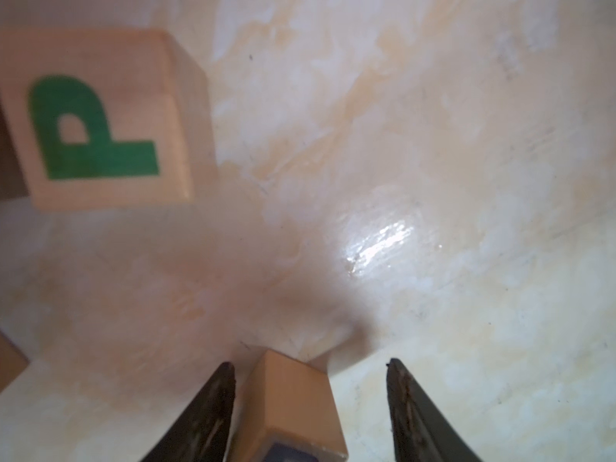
- the surface at [529, 256] depth (from camera) (cm): 11
- the surface at [365, 326] distance to camera (cm): 10
- farther from lens, the surface at [354, 328] or the surface at [268, 115]: surface at [354, 328]
- the surface at [354, 328] to the surface at [146, 351] straight line (cm): 8
